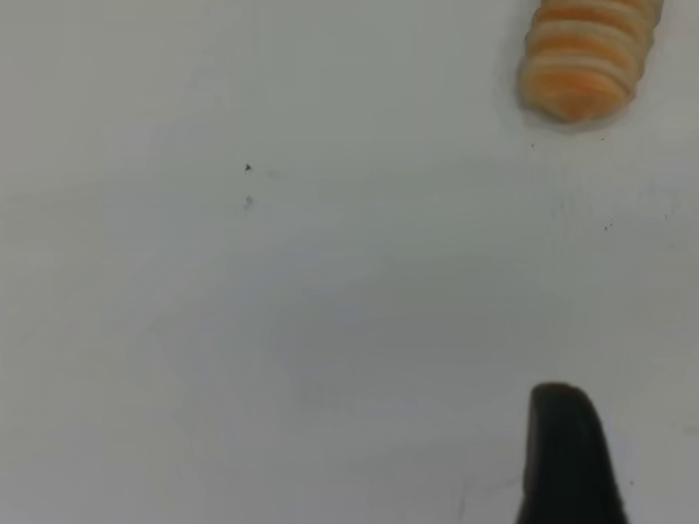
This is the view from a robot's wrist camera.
Tell me how far into the scene point [221, 236] sits, measured from the camera. (Unit: meters) Leave out the unit.
Answer: 0.488
Give the pixel coordinates of the bread. Not visible? Then just say "missing".
Answer: [596, 6]
How far is point [95, 171] from me, looking through this camera in meters? Leave out the unit.
Answer: 0.514
